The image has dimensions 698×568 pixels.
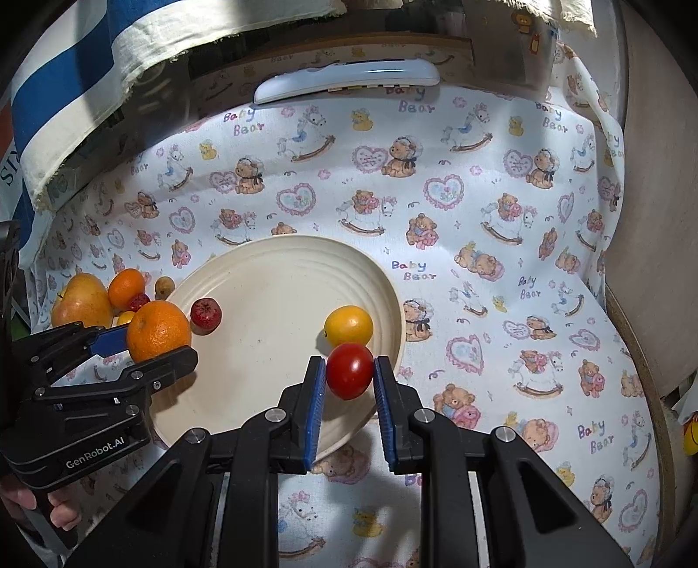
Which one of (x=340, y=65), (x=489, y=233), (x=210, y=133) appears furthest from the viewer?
(x=489, y=233)

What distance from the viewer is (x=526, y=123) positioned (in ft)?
0.50

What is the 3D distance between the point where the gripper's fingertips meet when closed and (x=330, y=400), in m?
0.04

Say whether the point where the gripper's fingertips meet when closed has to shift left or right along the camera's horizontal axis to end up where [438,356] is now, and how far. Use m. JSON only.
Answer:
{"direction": "right", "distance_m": 0.056}

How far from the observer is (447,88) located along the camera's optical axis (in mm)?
147

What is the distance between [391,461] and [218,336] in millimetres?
168

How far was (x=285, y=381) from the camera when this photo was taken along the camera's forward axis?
6.32 inches

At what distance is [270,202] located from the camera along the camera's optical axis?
22.7 cm

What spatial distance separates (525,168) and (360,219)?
160 mm

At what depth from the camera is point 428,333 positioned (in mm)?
178

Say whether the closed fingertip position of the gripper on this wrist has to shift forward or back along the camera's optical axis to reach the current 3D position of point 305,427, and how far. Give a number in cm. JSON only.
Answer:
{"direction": "back", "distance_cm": 5.8}

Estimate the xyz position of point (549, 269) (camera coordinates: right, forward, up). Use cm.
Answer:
(20.8, 22.2, 2.6)

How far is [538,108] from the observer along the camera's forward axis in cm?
14.2

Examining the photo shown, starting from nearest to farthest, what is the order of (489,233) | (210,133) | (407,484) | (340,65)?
(407,484) → (340,65) → (210,133) → (489,233)

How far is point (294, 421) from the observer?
2.88 inches

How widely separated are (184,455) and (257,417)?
0.03 m

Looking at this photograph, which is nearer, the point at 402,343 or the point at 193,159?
the point at 402,343

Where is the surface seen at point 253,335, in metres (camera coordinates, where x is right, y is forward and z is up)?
(-0.070, 0.186, -0.030)

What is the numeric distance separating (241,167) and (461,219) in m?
0.20

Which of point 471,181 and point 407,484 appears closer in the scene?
point 407,484

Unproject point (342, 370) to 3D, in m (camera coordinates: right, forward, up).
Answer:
(-0.003, 0.114, -0.033)

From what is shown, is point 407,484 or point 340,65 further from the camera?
point 340,65

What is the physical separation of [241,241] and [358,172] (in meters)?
0.14

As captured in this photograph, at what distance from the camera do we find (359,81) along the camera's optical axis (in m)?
0.14

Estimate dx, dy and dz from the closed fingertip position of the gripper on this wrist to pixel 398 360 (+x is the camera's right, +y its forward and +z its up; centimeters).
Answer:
(2.5, 0.8, 0.2)

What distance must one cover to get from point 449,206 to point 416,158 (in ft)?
0.17

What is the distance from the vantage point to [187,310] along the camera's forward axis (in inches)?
7.93
